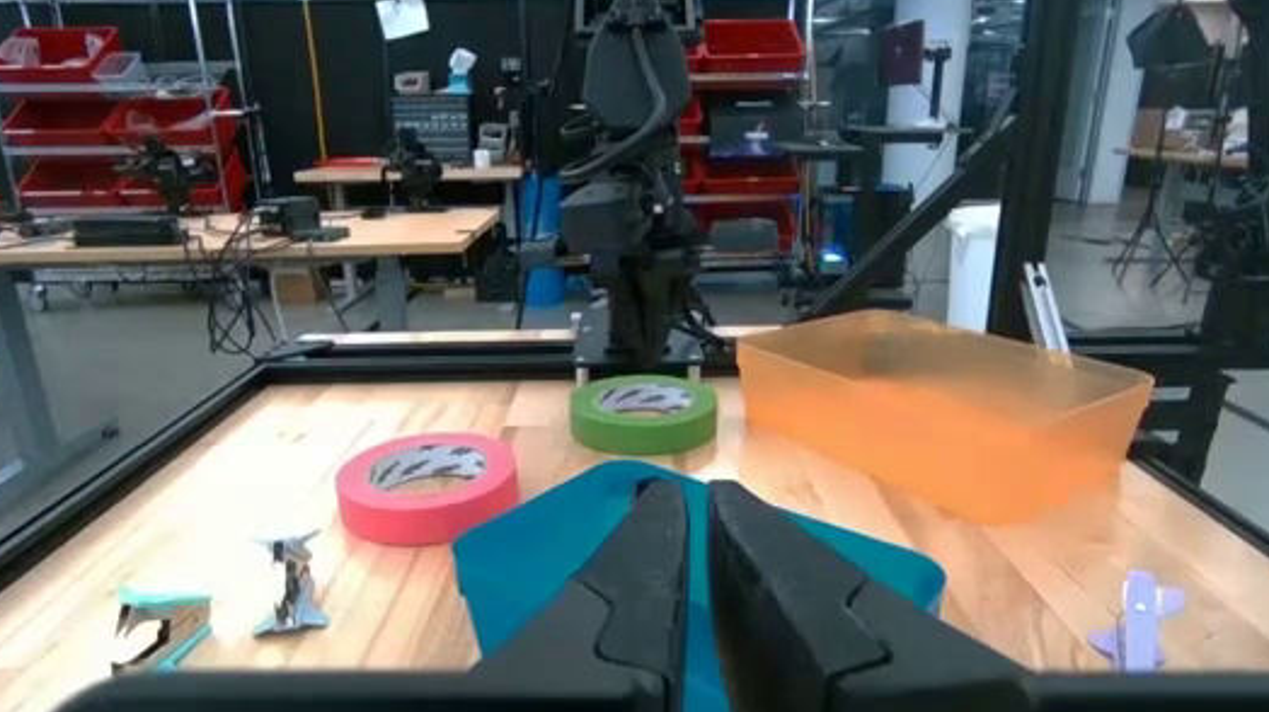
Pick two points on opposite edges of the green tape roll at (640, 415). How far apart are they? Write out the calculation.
Actual size ≈ 11.2 cm
Edge pixels: (570, 415), (715, 415)
Size in the image = 715 − 570 = 145 px
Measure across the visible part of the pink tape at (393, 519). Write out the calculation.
Actual size ≈ 10.7 cm
Edge pixels: (341, 502), (516, 477)
Size in the image = √((516 − 341)² + (502 − 477)²) = 177 px
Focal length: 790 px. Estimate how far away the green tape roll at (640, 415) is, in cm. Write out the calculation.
Depth = focal length × actual size / size in the image = 790 × 11.2 / 145 = 61.0 cm
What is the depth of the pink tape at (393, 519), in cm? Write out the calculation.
Depth = focal length × actual size / size in the image = 790 × 10.7 / 177 = 47.8 cm
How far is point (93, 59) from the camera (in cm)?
408.6
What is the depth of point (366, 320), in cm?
229.5
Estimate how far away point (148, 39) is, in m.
4.177
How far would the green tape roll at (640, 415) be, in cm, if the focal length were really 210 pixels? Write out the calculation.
Depth = focal length × actual size / size in the image = 210 × 11.2 / 145 = 16.2 cm
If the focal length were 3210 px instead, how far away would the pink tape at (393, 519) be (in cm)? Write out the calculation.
Depth = focal length × actual size / size in the image = 3210 × 10.7 / 177 = 194.1 cm
